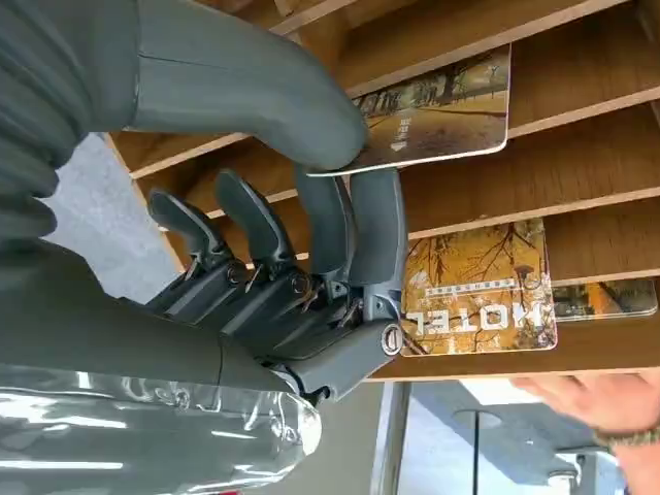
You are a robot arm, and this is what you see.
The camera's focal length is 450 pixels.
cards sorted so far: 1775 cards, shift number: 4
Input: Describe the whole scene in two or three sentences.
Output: A dark grey robotic hand pinches a printed card between its thumb and fingers in front of a wooden slotted rack. Another card marked HOTEL and part of a third one sit in the rack. A person's hand is blurry at the lower right, with a grey floor behind.
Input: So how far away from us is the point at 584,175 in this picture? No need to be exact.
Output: ~134 millimetres
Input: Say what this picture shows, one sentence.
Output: A grey robotic hand holds an autumn-coloured printed card by a wooden rack with more cards in it.
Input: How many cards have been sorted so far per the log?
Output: 1775 cards have been sorted so far.
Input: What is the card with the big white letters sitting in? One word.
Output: Rack
